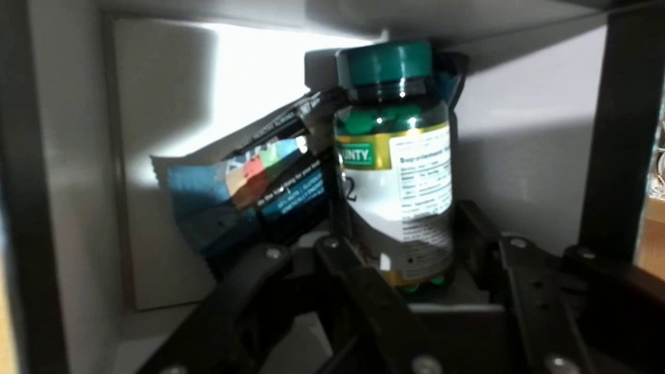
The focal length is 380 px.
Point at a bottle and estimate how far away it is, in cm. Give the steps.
Location: (391, 123)
Edge pixels: (388, 43), (398, 287)
Span in the image = √((398 − 388)² + (287 − 43)²) = 244 px
Actual span ≈ 9.5 cm
Depth = focal length × actual span ÷ span in the image = 380 × 9.5 ÷ 244 = 14.8 cm
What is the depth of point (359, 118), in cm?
14.5
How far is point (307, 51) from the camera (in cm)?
18.7
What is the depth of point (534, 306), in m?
0.089
